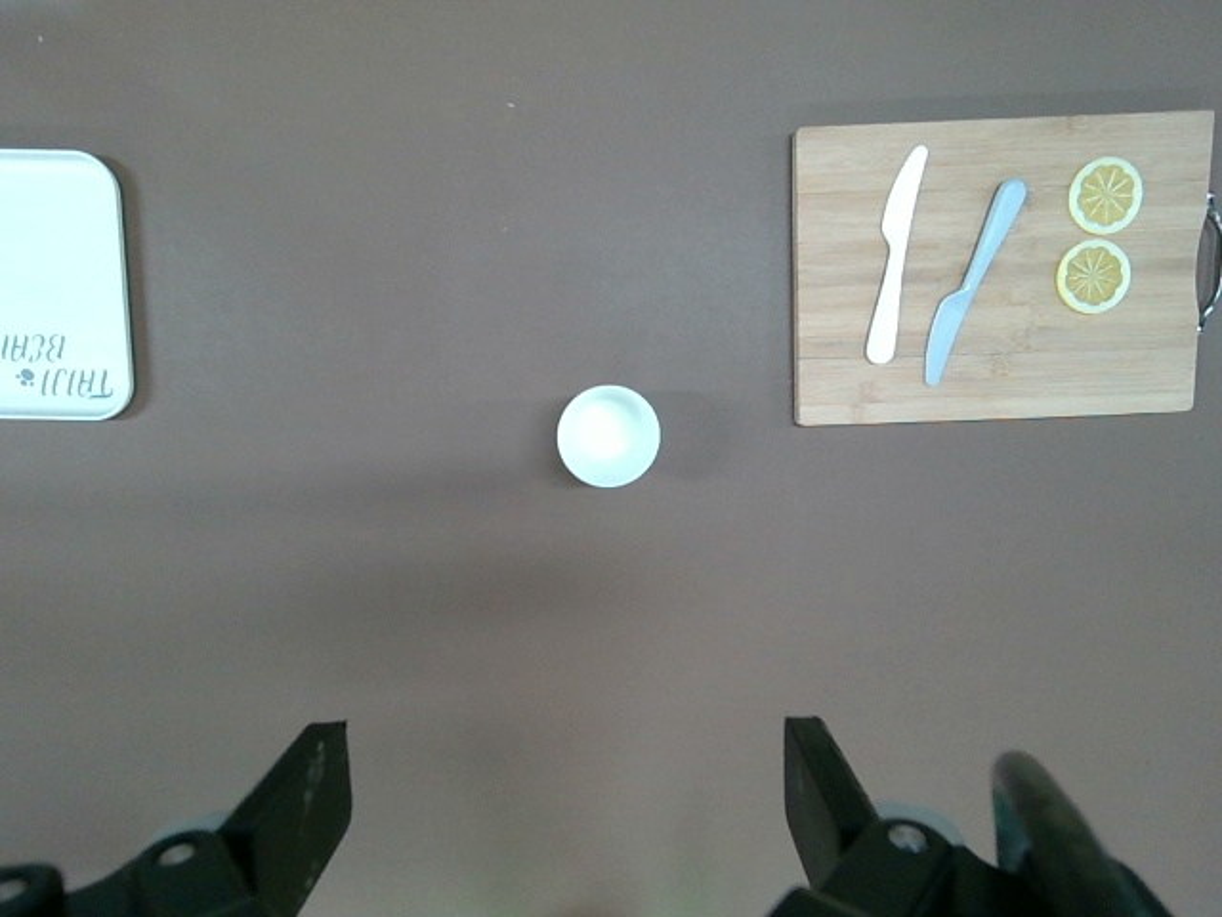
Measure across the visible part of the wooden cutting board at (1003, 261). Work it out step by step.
Actual span ~ 23.7 cm
Opposite edges: (998, 121), (1009, 417)
Apparent span = sqrt((1009 - 998)**2 + (417 - 121)**2) = 296 px
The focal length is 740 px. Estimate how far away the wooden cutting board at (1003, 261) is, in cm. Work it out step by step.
Distance = focal length * actual span / apparent span = 740 * 23.7 / 296 = 59.2 cm
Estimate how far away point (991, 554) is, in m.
0.638
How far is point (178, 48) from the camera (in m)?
0.593
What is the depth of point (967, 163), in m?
0.585
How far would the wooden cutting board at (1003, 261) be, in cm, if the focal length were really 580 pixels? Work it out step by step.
Distance = focal length * actual span / apparent span = 580 * 23.7 / 296 = 46.4 cm
